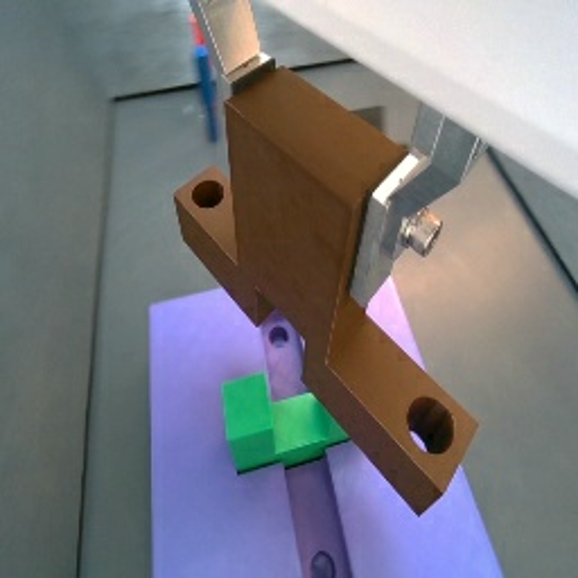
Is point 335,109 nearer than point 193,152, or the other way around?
point 335,109

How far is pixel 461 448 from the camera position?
15.8 cm

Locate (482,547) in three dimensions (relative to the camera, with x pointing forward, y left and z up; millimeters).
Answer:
(241, -138, -132)

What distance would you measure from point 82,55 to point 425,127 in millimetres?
608

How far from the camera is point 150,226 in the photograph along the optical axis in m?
0.445

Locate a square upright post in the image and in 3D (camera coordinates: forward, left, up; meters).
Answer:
[305,215], at (0.135, -0.009, 0.022)

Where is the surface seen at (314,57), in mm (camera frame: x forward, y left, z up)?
(594, -55, 296)

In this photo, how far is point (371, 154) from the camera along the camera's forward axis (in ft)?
0.421

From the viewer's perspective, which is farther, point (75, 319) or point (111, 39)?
point (111, 39)

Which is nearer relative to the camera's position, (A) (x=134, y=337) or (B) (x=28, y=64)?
(A) (x=134, y=337)

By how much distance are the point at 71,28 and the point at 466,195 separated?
1.977 feet

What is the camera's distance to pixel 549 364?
0.358 m

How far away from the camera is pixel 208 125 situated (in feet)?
1.646

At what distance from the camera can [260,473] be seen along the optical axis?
264 millimetres

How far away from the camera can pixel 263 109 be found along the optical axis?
0.460ft

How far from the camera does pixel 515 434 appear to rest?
32.7 centimetres

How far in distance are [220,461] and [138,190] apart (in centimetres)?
32.1

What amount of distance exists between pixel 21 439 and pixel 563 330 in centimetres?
52.2
